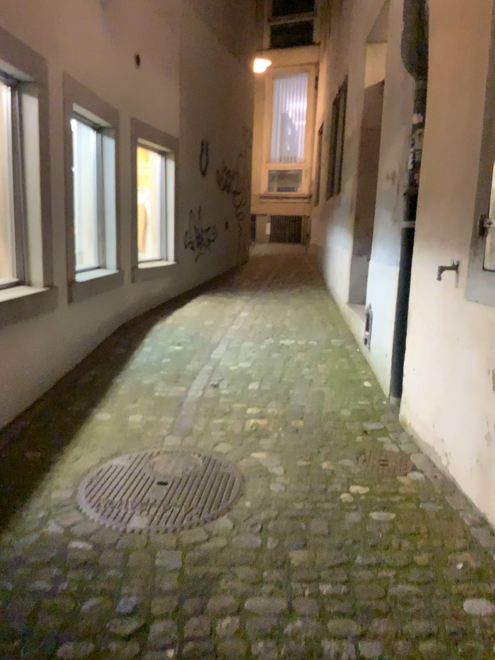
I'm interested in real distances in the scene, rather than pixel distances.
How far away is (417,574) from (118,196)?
3949 mm

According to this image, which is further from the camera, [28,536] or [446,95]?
[446,95]

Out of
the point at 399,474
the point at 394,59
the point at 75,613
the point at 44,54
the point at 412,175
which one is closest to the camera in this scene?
the point at 75,613

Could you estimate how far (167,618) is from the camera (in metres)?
1.62

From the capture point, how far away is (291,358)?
162 inches

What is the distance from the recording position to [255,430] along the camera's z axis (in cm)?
295

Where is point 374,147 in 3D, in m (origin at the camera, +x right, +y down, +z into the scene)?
(0.94, -1.30, 4.06)

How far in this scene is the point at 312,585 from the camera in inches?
70.0

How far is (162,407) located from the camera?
10.6ft

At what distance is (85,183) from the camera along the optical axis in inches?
175

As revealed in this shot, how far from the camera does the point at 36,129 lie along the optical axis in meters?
3.17

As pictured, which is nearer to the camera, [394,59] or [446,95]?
[446,95]

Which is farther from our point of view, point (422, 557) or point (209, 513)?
point (209, 513)

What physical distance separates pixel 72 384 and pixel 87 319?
700 mm

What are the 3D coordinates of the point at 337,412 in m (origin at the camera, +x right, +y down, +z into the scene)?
(0.53, 0.52, 3.18)

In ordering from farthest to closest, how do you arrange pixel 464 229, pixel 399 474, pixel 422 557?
pixel 399 474 → pixel 464 229 → pixel 422 557

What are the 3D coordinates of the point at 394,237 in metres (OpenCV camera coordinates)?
(0.89, -0.51, 3.31)

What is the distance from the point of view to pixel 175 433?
9.54 feet

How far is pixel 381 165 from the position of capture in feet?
12.1

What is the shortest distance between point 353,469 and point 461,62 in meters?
1.83

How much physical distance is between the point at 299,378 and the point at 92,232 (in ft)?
6.99

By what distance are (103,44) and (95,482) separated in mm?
3379

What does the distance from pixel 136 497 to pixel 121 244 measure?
120 inches
